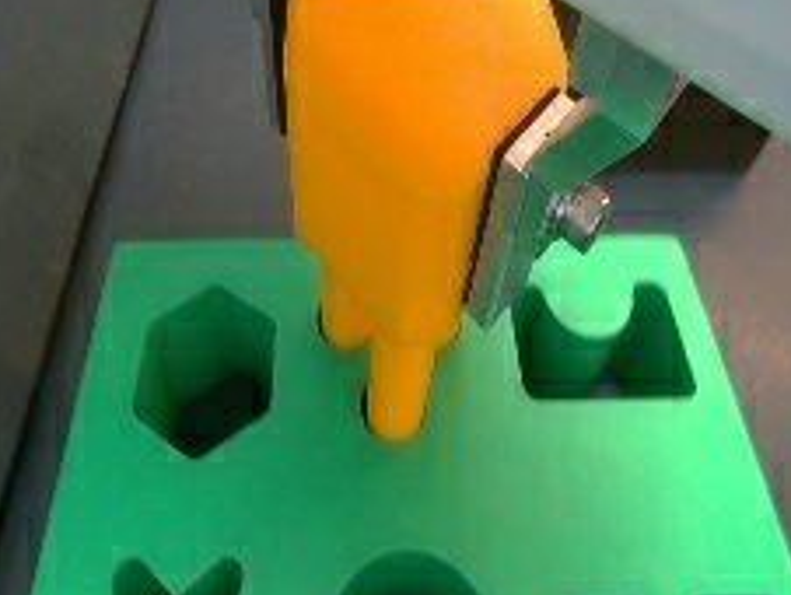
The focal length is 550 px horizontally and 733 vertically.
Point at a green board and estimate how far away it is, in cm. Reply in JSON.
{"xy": [579, 491], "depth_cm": 17.6}
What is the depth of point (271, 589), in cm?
16.3
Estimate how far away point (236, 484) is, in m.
0.177
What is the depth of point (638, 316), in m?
0.223
